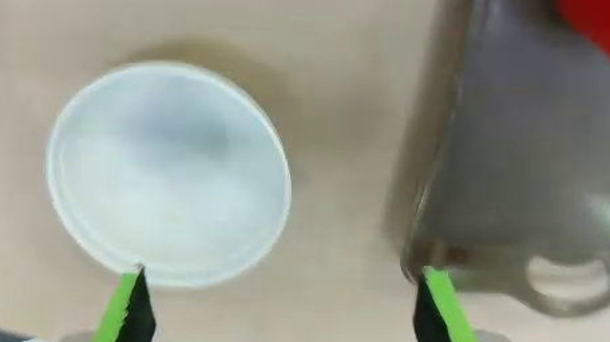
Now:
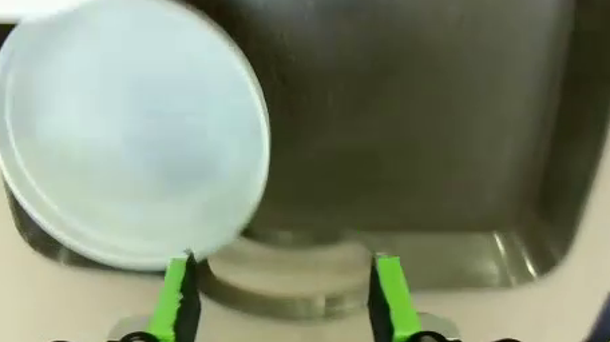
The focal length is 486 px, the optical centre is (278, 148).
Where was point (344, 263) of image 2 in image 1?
[594, 274]
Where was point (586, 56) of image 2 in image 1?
out of view
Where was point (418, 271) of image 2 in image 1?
out of view
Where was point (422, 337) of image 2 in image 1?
on the gripper
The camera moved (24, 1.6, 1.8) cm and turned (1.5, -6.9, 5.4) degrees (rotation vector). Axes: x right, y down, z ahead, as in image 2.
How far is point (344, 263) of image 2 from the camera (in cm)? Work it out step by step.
Same point in image 1: (594, 274)
Lens distortion: too large to triangulate
Depth by eye ≈ 24.7 cm
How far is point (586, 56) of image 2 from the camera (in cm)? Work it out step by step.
Same point in image 1: out of view, so can't triangulate
Depth by eye ≈ 18.7 cm
